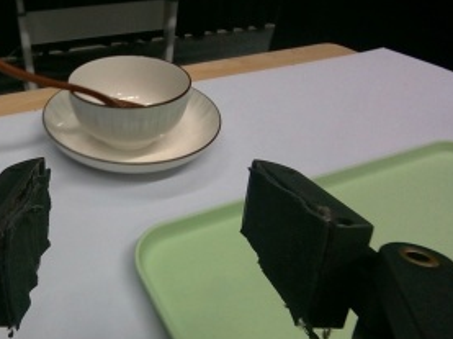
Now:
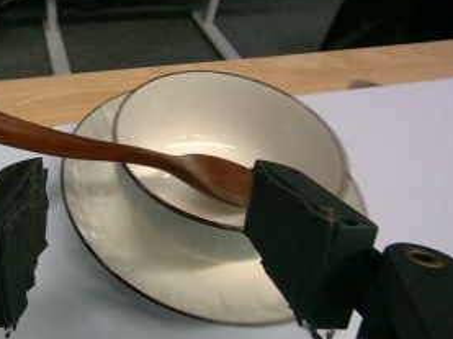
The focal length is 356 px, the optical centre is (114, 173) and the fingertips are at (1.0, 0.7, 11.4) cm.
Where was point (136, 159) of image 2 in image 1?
[80, 90]
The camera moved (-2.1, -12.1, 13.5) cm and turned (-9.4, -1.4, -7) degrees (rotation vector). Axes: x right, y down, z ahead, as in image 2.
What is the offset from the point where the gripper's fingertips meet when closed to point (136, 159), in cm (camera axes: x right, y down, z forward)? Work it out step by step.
In image 1: (80, 90)
Lens distortion: small
With the camera's turn undone = (80, 90) rotated by (9.4, 1.4, 7) degrees = (102, 22)
Disparity in y = 22 - 159 = -137 px
Pixels from centre = 22 - 173 = -151 px
Depth = (focal length * move down - pixels from centre * move ahead) / disparity = (356 * (-12.1) - (-151) * 13.5) / (-137) = (-4307.6 - (-2038.5)) / (-137) = -2269.1 / (-137) = 16.6 cm
Right of the camera = (x - centre x) * depth / focal length = (136 - 114) * 16.6 / 356 = 1.0 cm
Down from the camera = (y - centre y) * depth / focal length = (159 - 173) * 16.6 / 356 = -0.7 cm
Offset = (right, down, depth) - fingertips = (1.0, -0.7, 16.6) - (1.0, 0.7, 11.4) = (0.0, -1.4, 5.2) cm
Between the fingers? no
